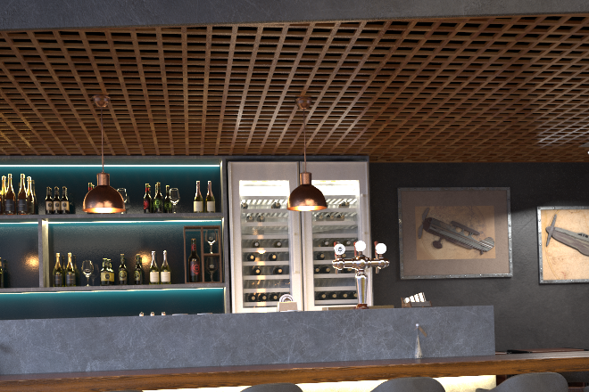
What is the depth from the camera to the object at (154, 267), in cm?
652.4
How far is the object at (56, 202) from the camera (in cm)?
634.5
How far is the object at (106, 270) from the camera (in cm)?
638.7
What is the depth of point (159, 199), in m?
6.414
